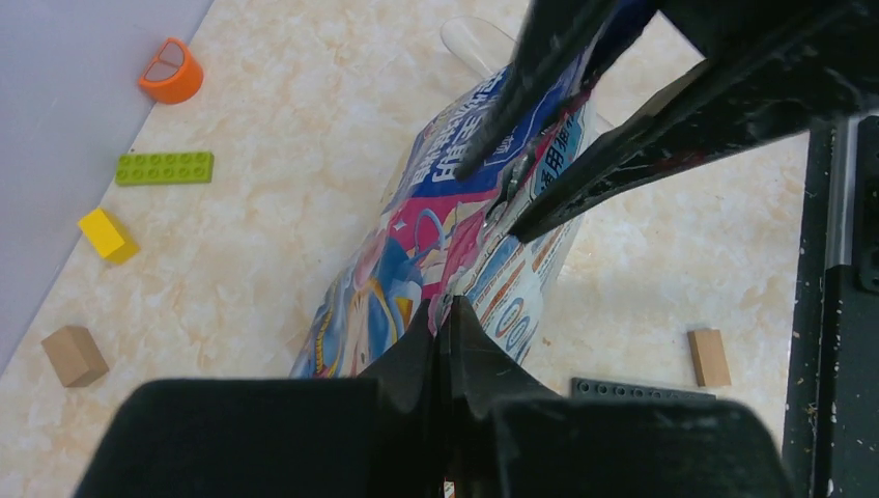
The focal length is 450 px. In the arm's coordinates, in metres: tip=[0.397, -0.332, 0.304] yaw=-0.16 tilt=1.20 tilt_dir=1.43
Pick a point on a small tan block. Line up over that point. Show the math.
Small tan block: pixel (68, 347)
Spot straight below the gripper: (446, 307)
Offset right in the image ≈ -0.349 m
Offset up in the image ≈ 0.016 m (measured parallel to the ground, though from here the point appears below the landing spot)
Image right, in the arm's axes = (cos(yaw), sin(yaw)) = (cos(-0.16), sin(-0.16)) = (0.987, -0.159)
Image up, in the arm's axes = (-sin(yaw), cos(yaw)) = (0.159, 0.987)
Move = offset right × image right + offset up × image up = -0.349 × (0.987, -0.159) + 0.016 × (0.159, 0.987) = (-0.342, 0.071) m
New position = tip + move = (0.397, -0.332) + (-0.342, 0.071) = (0.055, -0.261) m
Distance to move = √((-0.342)² + 0.071²) = 0.349 m
Lined up to begin with (within 0.02 m)? 0.349 ≥ 0.02, so no
